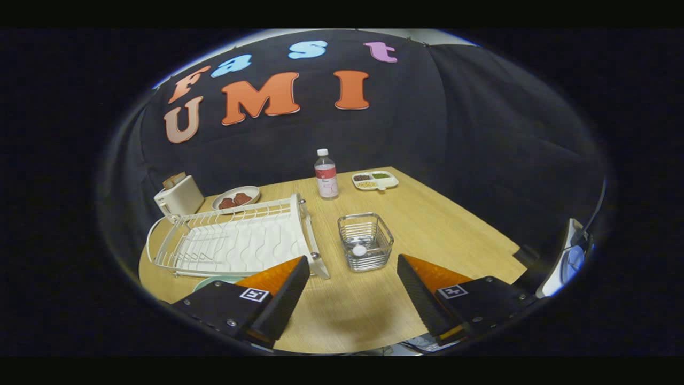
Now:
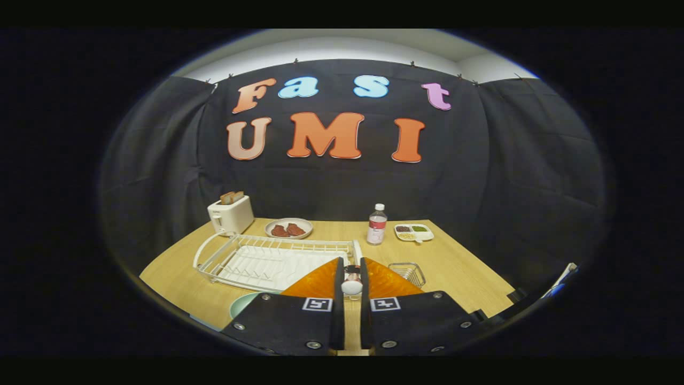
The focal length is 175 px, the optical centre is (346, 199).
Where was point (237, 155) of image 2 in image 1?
[176, 139]
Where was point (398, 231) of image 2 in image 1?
[357, 180]
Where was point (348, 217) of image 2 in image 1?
[299, 175]
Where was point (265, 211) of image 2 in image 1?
[215, 188]
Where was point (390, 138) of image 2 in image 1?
[331, 89]
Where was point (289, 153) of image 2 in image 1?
[224, 121]
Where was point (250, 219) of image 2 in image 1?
[200, 200]
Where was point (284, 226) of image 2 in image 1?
[232, 198]
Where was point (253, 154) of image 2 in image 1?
[190, 133]
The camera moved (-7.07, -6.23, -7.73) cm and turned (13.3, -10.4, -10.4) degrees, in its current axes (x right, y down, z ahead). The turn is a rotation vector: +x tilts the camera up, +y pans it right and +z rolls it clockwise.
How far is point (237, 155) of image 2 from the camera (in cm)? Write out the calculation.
Same point in image 1: (176, 139)
Lens distortion: too large to triangulate
Depth by eye ~ 79.1 cm
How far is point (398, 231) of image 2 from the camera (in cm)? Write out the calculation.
Same point in image 1: (357, 180)
Lens distortion: small
With the camera's turn undone = (357, 180) rotated by (-13.3, 10.4, 10.4) degrees = (389, 226)
Parallax in x = 389 - 398 = -9 px, too small to triangulate
Depth by eye ~ 71.1 cm
